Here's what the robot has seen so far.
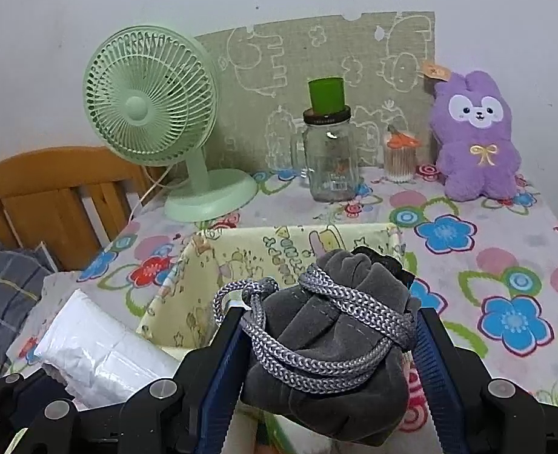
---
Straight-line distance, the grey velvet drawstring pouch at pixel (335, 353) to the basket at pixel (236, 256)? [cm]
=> about 28.4 centimetres
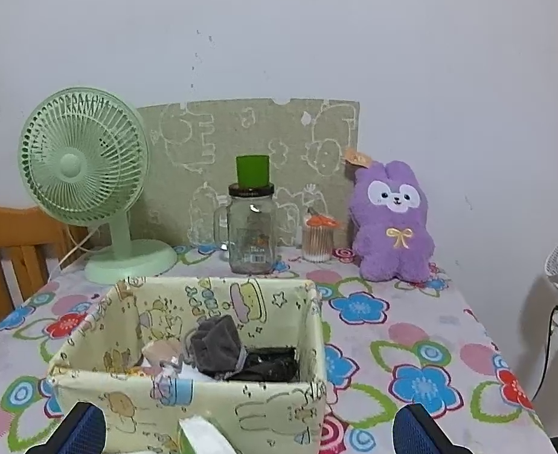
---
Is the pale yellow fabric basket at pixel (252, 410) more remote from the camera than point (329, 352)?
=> no
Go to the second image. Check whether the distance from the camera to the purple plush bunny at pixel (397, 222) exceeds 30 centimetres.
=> yes
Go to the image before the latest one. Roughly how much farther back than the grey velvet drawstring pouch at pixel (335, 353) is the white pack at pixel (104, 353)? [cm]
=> about 2.2 centimetres
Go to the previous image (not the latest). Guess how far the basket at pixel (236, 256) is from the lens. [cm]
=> about 37.1 centimetres
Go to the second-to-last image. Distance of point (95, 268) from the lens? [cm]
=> about 54.5 centimetres
